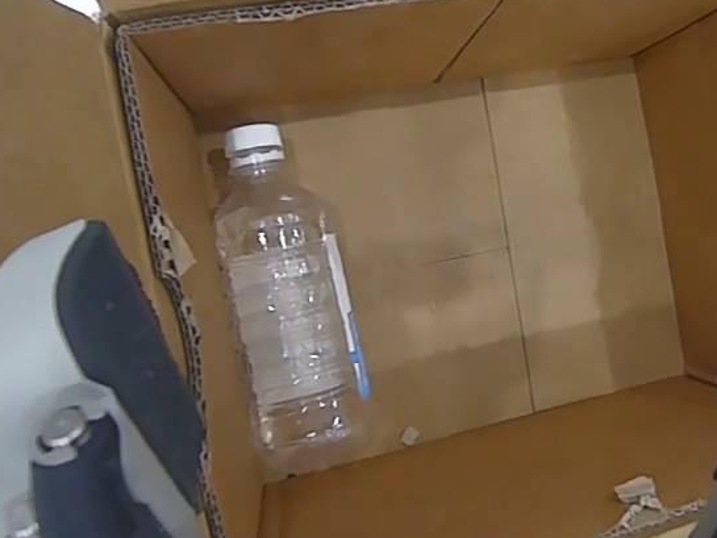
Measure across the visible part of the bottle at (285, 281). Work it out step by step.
Physical size: about 18.3 cm
Edges: (254, 125), (323, 466)
Size in pixels = sqrt((323 - 254)^2 + (466 - 125)^2) = 348 px
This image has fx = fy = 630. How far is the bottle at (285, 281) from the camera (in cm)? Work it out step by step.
Distance from the camera = focal length * physical size / size in pixels = 630 * 18.3 / 348 = 33.1 cm
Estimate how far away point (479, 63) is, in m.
0.360
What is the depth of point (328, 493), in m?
0.339
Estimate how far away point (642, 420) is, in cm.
37.1
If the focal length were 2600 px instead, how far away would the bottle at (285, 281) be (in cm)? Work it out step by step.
Distance from the camera = focal length * physical size / size in pixels = 2600 * 18.3 / 348 = 136.7 cm
